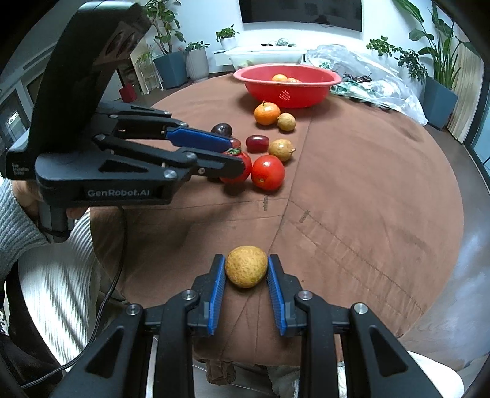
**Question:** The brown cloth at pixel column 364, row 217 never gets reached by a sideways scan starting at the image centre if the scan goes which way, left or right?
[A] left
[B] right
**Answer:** [A] left

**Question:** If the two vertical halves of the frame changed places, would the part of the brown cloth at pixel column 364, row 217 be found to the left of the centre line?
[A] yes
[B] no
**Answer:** [A] yes

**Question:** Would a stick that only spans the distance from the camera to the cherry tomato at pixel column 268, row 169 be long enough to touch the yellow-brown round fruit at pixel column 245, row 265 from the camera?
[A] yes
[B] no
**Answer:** [A] yes

